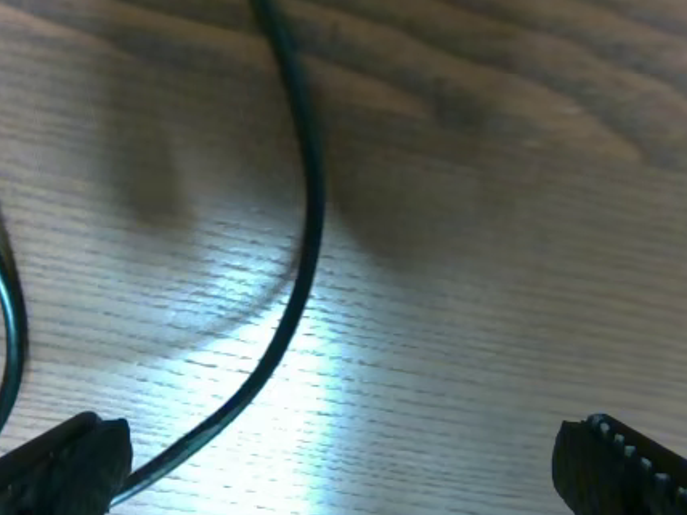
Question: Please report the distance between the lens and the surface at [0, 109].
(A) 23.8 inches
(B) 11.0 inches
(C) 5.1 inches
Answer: C

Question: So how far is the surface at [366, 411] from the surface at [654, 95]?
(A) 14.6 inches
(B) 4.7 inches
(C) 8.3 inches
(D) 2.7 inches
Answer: B

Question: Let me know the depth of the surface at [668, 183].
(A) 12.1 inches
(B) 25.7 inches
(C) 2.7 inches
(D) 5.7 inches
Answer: D

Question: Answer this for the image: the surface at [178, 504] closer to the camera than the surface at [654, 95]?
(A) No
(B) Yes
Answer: A

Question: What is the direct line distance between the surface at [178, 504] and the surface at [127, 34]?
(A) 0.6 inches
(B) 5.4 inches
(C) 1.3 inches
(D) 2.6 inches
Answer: B

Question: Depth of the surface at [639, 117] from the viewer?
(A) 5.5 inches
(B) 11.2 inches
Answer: A

